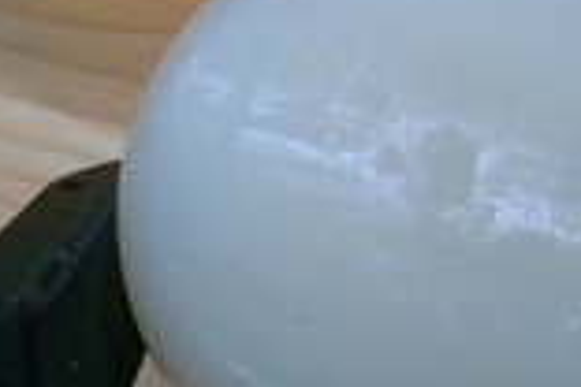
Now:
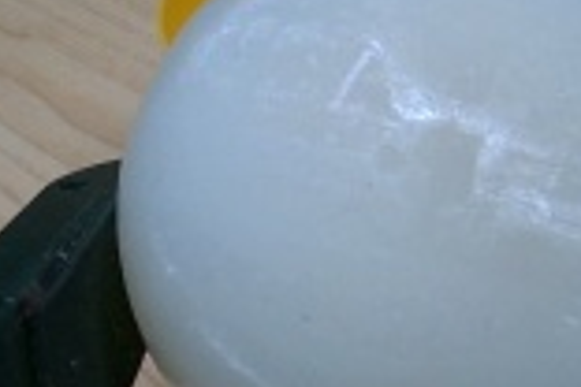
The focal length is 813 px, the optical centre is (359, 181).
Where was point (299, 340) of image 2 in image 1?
moved
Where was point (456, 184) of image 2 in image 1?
moved
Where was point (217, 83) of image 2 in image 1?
moved
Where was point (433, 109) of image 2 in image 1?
moved
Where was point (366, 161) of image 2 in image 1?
moved
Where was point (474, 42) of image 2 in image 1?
moved
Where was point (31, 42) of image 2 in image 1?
out of view
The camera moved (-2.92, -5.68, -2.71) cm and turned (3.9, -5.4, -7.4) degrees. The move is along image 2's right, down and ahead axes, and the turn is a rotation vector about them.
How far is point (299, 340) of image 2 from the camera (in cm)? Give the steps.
Match in image 1: it moved, so can't triangulate
Depth by eye: about 6.8 cm
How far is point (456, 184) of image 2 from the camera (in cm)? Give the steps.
Match in image 1: it moved, so can't triangulate
Depth by eye: about 7.0 cm
